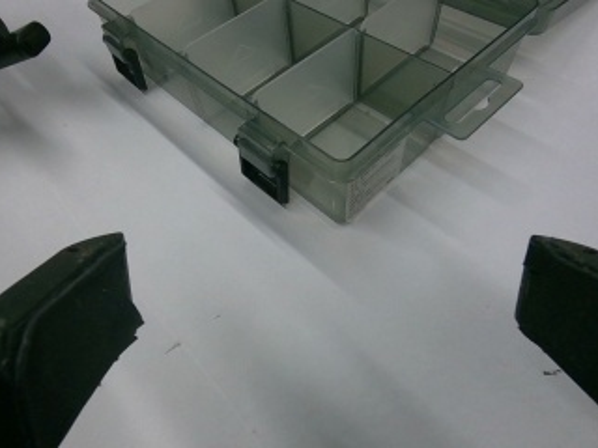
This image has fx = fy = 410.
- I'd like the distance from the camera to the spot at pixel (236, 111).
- Roughly 6.4 inches
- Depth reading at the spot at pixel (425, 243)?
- Roughly 6.5 inches
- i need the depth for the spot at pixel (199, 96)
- Roughly 7.6 inches
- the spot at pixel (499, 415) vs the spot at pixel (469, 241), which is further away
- The spot at pixel (469, 241)
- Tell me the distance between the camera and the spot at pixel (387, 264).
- Roughly 6.3 inches
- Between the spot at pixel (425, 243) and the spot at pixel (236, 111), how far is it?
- Roughly 3.7 inches
